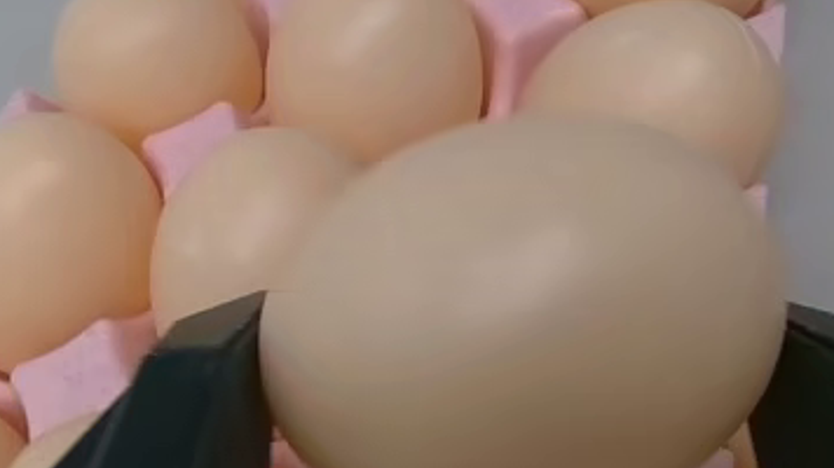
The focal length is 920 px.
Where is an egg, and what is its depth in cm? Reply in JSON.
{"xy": [528, 324], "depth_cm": 7.5}
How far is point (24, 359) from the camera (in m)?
0.137
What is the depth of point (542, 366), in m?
0.075
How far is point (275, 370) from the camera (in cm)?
8.8
